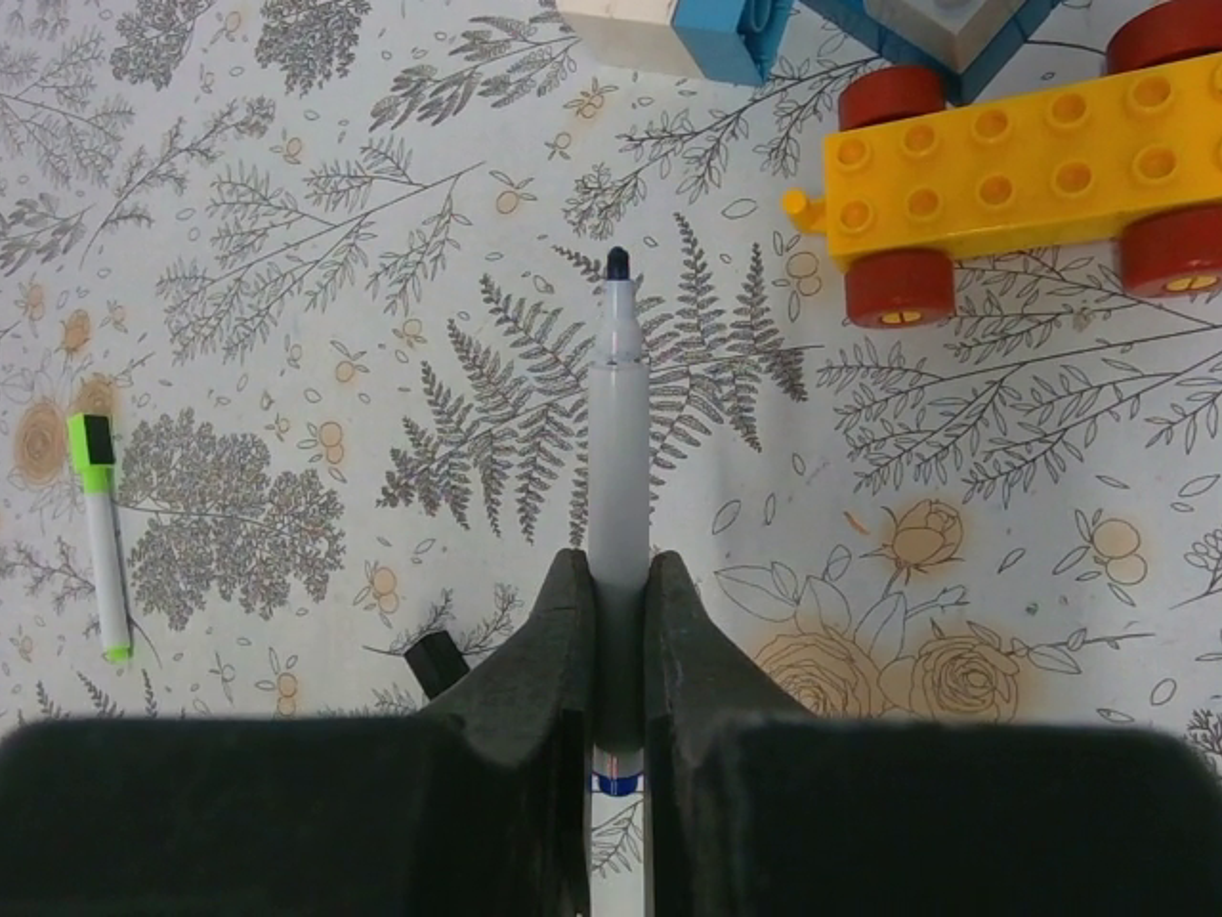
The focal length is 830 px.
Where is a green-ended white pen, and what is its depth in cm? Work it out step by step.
Pixel: (86, 425)
Edges: (87, 415), (123, 659)
Size in the image = sqrt((123 - 87)^2 + (659 - 415)^2) = 247 px
True size: about 10.5 cm
Distance = focal length * true size / size in the image = 830 * 10.5 / 247 = 35.3 cm
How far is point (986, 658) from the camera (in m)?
0.21
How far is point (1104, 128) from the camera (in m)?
0.18
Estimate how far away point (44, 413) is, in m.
0.38
